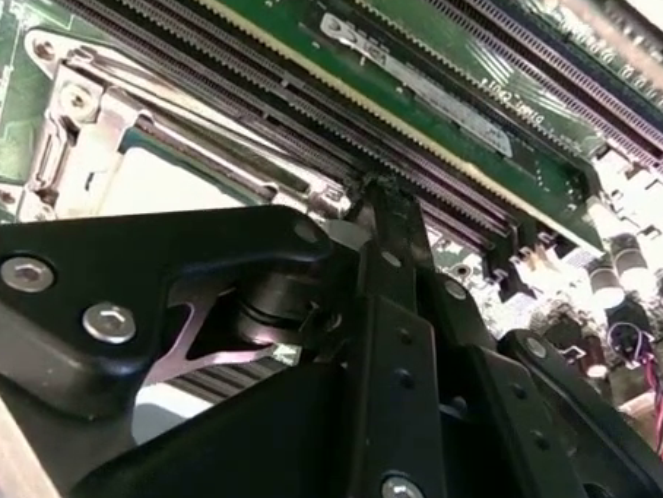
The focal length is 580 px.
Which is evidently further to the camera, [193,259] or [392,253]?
[392,253]

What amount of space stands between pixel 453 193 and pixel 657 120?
0.159ft

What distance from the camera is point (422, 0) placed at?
12.3 centimetres

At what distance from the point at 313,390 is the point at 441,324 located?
1.45 inches

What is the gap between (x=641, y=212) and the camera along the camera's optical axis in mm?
150

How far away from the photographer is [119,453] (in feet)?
0.233

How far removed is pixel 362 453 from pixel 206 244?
0.154 feet

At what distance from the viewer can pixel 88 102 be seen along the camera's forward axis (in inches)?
5.67

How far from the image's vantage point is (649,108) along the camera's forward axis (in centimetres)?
12.9

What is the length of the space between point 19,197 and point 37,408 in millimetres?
125

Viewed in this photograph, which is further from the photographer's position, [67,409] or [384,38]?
[384,38]

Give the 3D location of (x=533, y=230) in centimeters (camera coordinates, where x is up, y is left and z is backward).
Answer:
(0.5, -5.1, -14.6)

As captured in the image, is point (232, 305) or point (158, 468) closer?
point (158, 468)

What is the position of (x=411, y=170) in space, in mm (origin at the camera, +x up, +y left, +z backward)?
(20, -20, -145)

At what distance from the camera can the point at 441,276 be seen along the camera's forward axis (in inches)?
4.98

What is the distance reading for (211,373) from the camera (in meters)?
0.222

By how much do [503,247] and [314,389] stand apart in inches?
3.49

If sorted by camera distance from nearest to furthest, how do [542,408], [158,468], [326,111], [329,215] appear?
[158,468]
[542,408]
[326,111]
[329,215]

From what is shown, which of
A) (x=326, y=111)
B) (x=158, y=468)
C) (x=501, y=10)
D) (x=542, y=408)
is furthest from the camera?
(x=326, y=111)

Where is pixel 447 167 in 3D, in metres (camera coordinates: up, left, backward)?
(0.021, -0.029, -0.147)

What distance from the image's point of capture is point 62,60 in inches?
5.52

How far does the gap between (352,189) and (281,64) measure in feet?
0.126

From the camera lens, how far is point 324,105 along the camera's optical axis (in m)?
0.138
